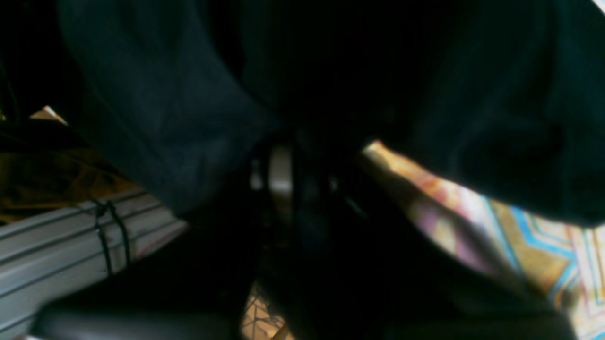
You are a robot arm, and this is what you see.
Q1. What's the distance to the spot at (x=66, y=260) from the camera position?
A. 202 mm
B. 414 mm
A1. A

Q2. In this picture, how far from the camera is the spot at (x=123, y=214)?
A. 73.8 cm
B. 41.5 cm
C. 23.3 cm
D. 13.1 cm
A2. C

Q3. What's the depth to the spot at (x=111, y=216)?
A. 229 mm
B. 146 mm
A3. A

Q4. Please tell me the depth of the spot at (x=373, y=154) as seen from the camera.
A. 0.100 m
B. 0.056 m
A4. A

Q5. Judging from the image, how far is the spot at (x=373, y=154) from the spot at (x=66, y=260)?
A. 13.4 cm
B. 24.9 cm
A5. B

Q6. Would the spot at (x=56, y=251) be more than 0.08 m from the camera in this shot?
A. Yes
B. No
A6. A

